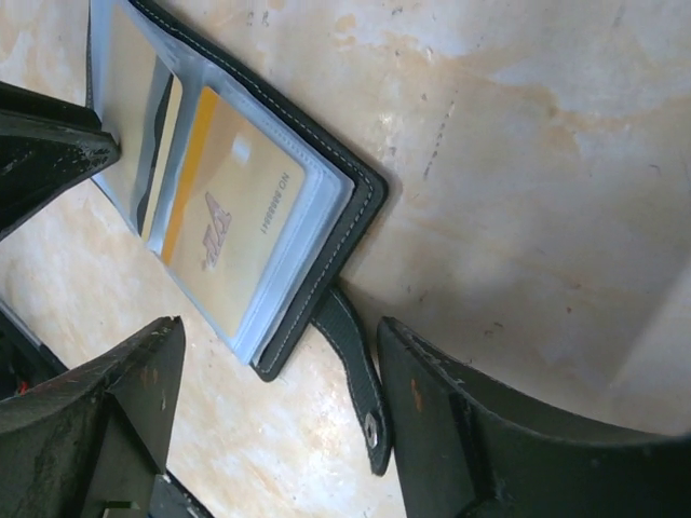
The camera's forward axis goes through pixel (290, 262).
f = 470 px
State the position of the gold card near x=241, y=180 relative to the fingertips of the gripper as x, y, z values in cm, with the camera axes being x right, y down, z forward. (-1.3, -4.9, 1.6)
